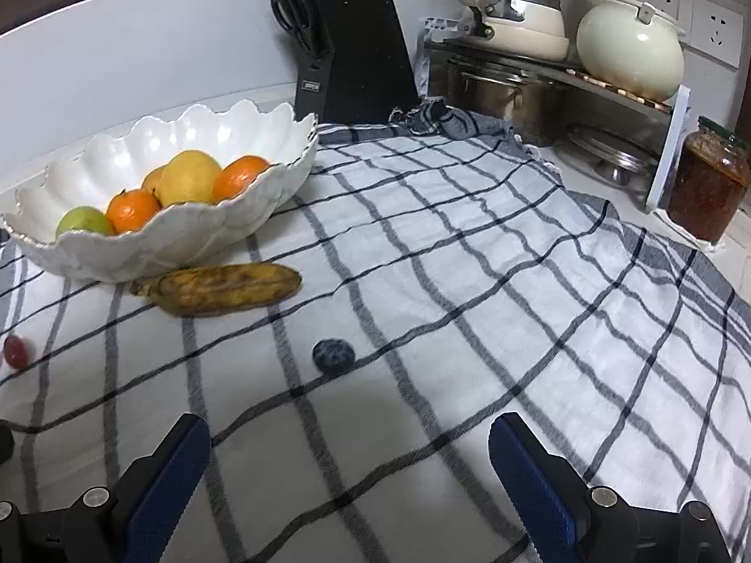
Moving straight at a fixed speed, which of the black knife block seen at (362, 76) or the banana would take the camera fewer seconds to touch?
the banana
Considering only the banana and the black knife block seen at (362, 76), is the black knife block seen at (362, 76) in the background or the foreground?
the background
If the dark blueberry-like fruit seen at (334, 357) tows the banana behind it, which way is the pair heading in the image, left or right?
right
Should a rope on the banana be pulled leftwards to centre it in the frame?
no
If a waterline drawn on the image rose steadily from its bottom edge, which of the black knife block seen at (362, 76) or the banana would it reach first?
the banana
